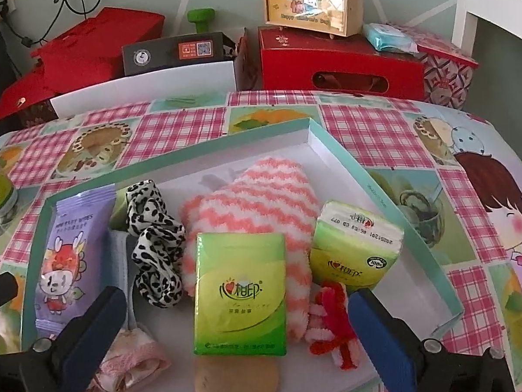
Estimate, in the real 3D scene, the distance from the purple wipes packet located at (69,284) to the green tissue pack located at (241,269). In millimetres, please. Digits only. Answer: 101
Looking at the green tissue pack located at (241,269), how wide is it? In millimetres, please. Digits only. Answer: 45
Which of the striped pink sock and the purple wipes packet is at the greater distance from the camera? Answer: striped pink sock
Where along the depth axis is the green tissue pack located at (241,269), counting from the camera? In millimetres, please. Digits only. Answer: 131
